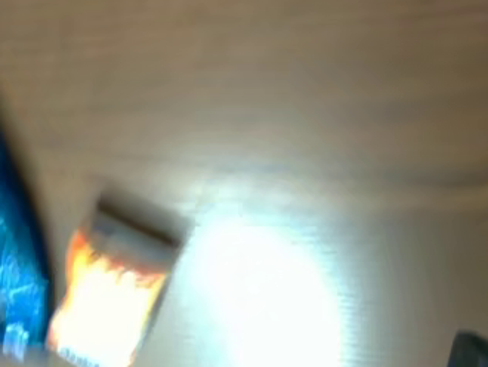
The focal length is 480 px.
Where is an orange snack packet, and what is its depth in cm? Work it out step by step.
Pixel: (122, 253)
Opposite edges: (79, 365), (132, 223)
Span in the image = √((132 − 79)² + (365 − 223)²) = 152 px
Physical span ≈ 8.8 cm
Distance = focal length × physical span / span in the image = 480 × 8.8 / 152 = 27.8 cm
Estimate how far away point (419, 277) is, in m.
0.229
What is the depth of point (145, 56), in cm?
22.7
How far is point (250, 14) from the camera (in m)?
0.207
